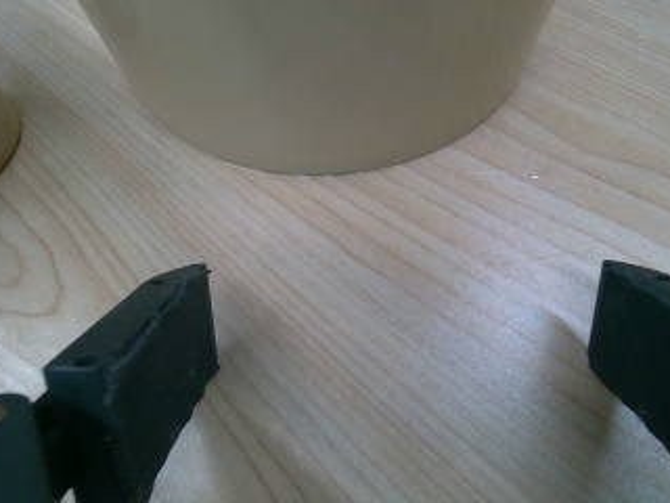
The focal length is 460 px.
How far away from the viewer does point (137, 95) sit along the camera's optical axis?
5.27 inches

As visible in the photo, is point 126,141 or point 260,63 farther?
point 126,141

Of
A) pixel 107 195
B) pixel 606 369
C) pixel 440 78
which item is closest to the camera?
pixel 606 369

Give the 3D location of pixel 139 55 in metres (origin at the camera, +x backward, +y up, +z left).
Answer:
(-0.106, 0.045, 0.045)

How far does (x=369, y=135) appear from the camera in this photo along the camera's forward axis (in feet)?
0.37

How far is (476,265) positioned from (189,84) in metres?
0.08

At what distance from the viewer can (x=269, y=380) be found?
9.8cm

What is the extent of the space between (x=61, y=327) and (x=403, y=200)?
0.09m

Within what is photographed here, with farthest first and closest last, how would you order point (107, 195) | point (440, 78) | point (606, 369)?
point (107, 195), point (440, 78), point (606, 369)

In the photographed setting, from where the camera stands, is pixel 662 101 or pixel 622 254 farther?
pixel 662 101

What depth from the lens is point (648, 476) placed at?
0.277 feet

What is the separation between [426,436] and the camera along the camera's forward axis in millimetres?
91

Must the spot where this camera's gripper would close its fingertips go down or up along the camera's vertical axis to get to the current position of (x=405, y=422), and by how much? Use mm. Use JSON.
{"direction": "down", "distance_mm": 29}

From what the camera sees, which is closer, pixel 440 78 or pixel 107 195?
pixel 440 78

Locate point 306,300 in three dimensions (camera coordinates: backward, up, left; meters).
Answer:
(-0.107, -0.011, 0.006)

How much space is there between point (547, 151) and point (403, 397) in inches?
3.12

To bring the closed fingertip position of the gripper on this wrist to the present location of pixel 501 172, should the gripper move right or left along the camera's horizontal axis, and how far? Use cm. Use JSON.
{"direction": "right", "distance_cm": 3.0}

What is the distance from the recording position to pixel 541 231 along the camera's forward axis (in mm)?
112

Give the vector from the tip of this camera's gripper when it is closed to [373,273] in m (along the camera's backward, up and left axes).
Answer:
(0.003, 0.001, 0.006)

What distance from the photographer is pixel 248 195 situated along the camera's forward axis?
0.12m

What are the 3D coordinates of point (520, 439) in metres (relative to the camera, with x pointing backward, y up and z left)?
(-0.089, -0.038, -0.037)

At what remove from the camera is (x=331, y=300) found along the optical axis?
10.6 cm

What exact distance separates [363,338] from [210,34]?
0.07 metres

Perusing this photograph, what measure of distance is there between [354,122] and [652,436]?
9.2 centimetres

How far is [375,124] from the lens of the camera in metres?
0.11

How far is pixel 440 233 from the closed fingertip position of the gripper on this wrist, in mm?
16
